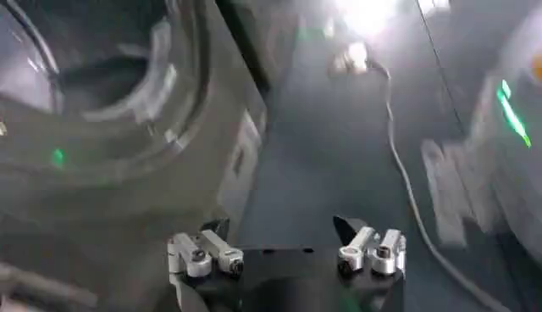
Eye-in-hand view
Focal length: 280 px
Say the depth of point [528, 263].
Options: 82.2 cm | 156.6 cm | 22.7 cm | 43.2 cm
43.2 cm
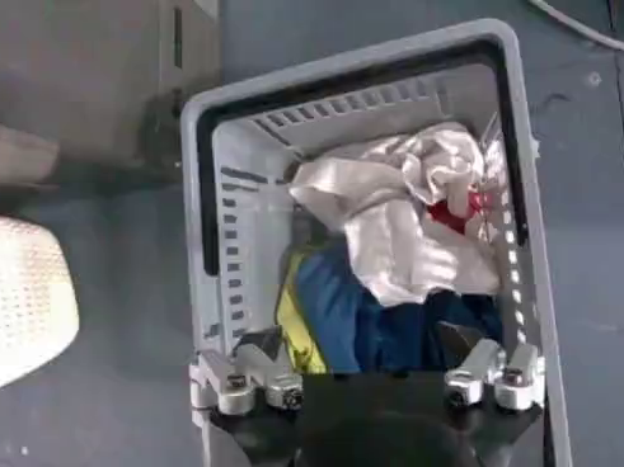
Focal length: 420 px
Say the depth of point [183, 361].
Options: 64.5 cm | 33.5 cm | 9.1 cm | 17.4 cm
64.5 cm
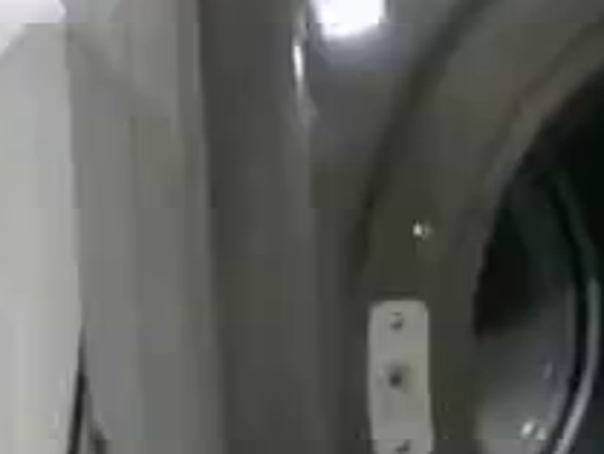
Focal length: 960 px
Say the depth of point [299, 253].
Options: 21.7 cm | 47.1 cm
47.1 cm
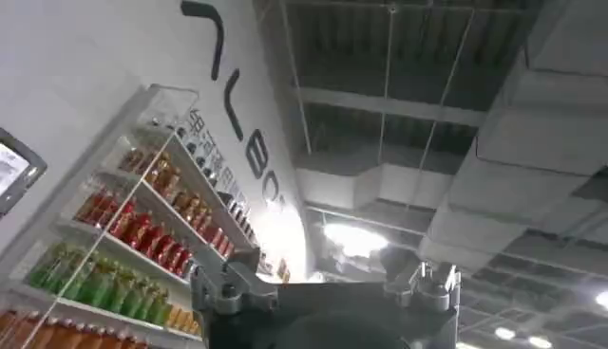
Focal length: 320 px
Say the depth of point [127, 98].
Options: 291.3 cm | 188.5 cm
188.5 cm
